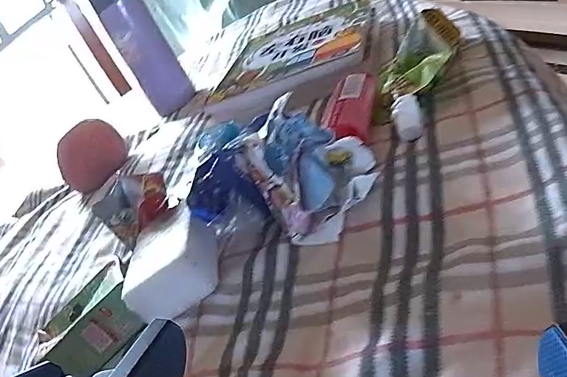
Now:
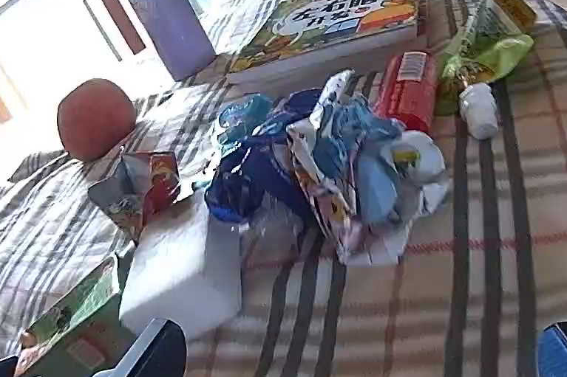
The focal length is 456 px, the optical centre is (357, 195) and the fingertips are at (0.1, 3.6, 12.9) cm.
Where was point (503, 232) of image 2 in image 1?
[421, 209]
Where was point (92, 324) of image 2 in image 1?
[101, 309]
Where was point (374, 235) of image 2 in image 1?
[318, 220]
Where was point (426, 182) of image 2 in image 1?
[356, 175]
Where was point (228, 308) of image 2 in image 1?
[207, 284]
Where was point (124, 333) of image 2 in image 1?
[128, 314]
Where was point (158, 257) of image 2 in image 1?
[151, 248]
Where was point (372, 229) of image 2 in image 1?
[317, 215]
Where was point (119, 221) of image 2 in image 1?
[118, 233]
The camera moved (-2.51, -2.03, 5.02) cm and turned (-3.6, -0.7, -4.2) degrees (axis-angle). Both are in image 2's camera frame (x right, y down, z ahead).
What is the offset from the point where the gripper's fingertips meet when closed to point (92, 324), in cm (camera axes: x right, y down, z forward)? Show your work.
Match in image 1: (101, 309)
Lens distortion: large, but it has little effect on this depth
With the camera's turn undone = (101, 309) rotated by (3.6, 0.7, 4.2) degrees = (105, 260)
Disparity in y = 260 - 324 = -64 px
Pixels from centre = 260 - 195 = 65 px
Depth = (focal length * move down - pixels from centre * move ahead) / disparity = (456 * (-2.03) - 65 * 5.02) / (-64) = (-925.68 - 326.3) / (-64) = -1251.98 / (-64) = 19.6 cm
Right of the camera: about -13.5 cm
Down from the camera: about 6.5 cm
From the fingertips = (right, down, depth) - fingertips = (-13.5, 6.5, 19.6) - (0.1, 3.6, 12.9) = (-13.6, 2.9, 6.7) cm
Between the fingers? no
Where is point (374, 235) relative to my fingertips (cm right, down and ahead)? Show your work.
Match in image 1: (318, 220)
Lens distortion: small
With the camera's turn undone = (318, 220) rotated by (3.6, 0.7, 4.2) degrees = (323, 189)
Disparity in x = 323 - 374 = -51 px
Pixels from centre = 323 - 357 = -34 px
Depth = (focal length * move right - pixels from centre * move ahead) / disparity = (456 * (-2.51) - (-34) * 5.02) / (-51) = (-1144.56 - (-170.68)) / (-51) = -973.88 / (-51) = 19.1 cm
Right of the camera = (x - centre x) * depth / focal length = (374 - 357) * 19.1 / 456 = 0.7 cm
Down from the camera = (y - centre y) * depth / focal length = (235 - 195) * 19.1 / 456 = 1.7 cm
From the fingertips = (right, down, depth) - fingertips = (0.7, 1.7, 19.1) - (0.1, 3.6, 12.9) = (0.6, -1.9, 6.2) cm
Between the fingers? no
